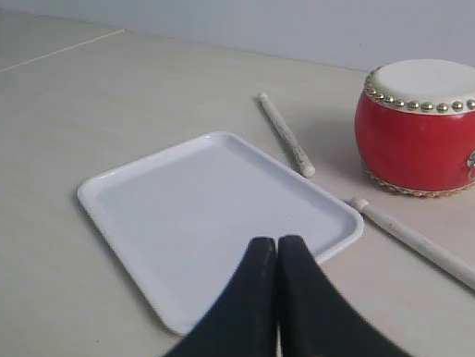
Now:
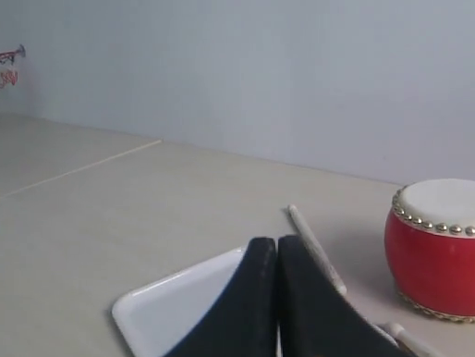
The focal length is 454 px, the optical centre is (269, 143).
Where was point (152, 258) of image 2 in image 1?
[117, 145]
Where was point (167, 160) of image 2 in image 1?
[130, 49]
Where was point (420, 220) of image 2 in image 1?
[391, 99]
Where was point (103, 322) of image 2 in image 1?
[69, 205]
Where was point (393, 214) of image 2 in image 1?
[365, 94]
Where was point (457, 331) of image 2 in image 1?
[421, 205]
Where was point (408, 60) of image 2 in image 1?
out of view
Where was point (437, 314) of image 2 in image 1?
[402, 190]
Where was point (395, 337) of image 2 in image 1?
[360, 210]
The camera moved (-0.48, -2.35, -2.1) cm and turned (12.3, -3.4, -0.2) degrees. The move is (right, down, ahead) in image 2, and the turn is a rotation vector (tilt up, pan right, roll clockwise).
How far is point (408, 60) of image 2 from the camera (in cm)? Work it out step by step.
Match in image 1: out of view, so can't triangulate
Depth by eye ~ 69.9 cm
